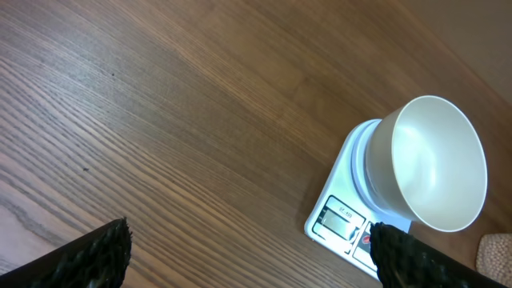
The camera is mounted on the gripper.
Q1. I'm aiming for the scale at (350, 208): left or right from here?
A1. Right

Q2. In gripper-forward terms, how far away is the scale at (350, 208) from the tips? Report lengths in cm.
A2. Approximately 20.7 cm

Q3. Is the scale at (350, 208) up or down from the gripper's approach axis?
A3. Down

